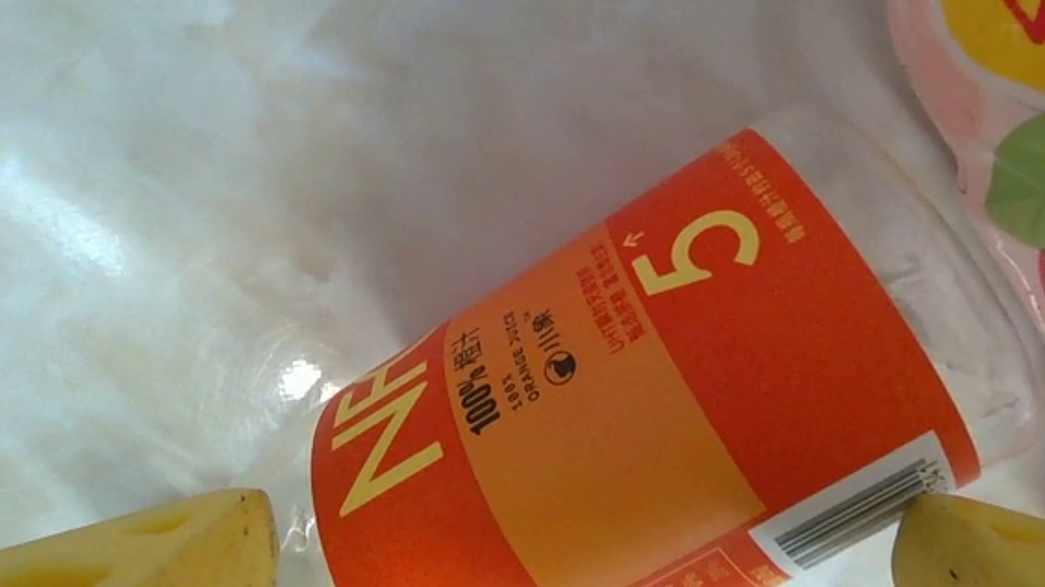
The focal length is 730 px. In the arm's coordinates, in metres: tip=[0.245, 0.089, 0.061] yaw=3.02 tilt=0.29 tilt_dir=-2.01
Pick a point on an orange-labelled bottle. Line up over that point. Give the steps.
Orange-labelled bottle: pixel (630, 424)
Where the gripper would land: (586, 529)
Offset right in the picture ≈ 0.004 m
Offset up in the picture ≈ 0.016 m
Picture right, in the arm's axes = (cos(yaw), sin(yaw)) = (cos(3.02), sin(3.02)) = (-0.993, 0.121)
Picture up, in the arm's axes = (-sin(yaw), cos(yaw)) = (-0.121, -0.993)
Move = offset right × picture right + offset up × picture up = 0.004 × (-0.993, 0.121) + 0.016 × (-0.121, -0.993) = (-0.006, -0.015) m
Goal = tip + move = (0.245, 0.089) + (-0.006, -0.015) = (0.239, 0.074) m
Distance to move = √((-0.006)² + (-0.015)²) = 0.016 m
Lined up already (within 0.02 m)? 0.016 < 0.02, so yes
